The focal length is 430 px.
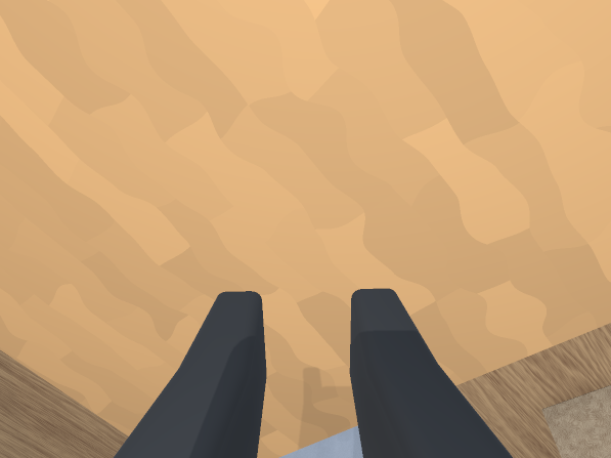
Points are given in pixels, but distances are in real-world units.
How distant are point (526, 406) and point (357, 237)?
1345 mm

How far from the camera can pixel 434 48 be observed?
196mm

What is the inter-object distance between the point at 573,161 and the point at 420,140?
7.6cm

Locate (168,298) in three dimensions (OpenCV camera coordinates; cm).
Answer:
(-9.3, 4.7, 29.2)

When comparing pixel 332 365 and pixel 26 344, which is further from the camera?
pixel 26 344

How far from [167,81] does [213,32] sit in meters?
0.035

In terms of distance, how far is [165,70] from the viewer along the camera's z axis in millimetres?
214

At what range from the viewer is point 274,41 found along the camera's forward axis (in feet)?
0.663

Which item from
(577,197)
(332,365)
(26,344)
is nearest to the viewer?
(577,197)

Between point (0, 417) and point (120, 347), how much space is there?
180.7 centimetres

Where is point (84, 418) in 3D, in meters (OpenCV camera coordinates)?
(-0.824, 0.705, 1.597)

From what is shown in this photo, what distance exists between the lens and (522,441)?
1.392m

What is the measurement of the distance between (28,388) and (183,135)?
1723 millimetres

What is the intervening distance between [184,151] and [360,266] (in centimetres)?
12.1

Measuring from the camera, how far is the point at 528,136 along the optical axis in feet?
0.694

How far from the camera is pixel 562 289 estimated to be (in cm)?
25.4

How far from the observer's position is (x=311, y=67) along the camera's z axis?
206 mm

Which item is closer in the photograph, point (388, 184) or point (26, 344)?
point (388, 184)

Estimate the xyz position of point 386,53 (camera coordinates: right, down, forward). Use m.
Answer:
(0.037, -0.080, 0.200)

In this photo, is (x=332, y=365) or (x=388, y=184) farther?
(x=332, y=365)

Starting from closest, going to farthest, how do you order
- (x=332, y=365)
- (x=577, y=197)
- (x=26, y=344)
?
(x=577, y=197), (x=332, y=365), (x=26, y=344)

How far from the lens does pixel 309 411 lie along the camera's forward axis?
1.105 ft

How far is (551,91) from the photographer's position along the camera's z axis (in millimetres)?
200
